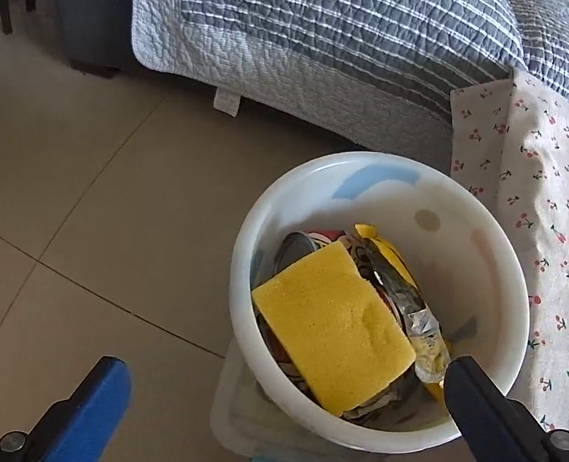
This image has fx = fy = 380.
[INFO] deeper object, the spot at pixel (x=145, y=60) vs the spot at pixel (x=522, y=114): The spot at pixel (x=145, y=60).
[INFO] measured depth of the spot at pixel (x=14, y=285): 0.44 meters.
[INFO] depth reading for the spot at pixel (x=119, y=62): 0.60 meters.
[INFO] farther from lens, the spot at pixel (x=194, y=413) or the spot at pixel (x=220, y=39): The spot at pixel (x=220, y=39).
[INFO] camera-to-spot at pixel (x=475, y=236) distance: 0.23 meters.
[INFO] Distance (the spot at pixel (x=522, y=114), the spot at pixel (x=475, y=236)): 0.17 meters.
